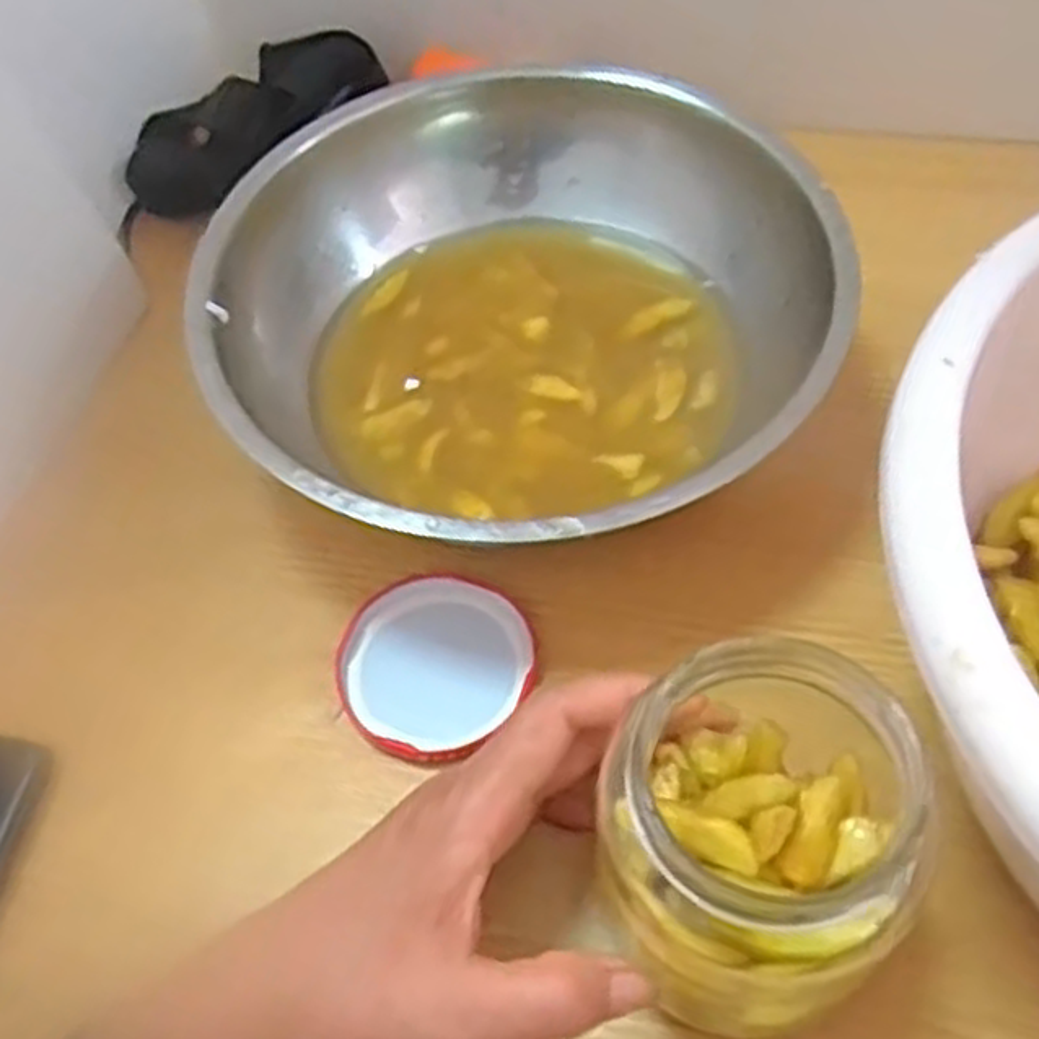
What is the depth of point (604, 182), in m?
0.406
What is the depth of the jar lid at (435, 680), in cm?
40.1
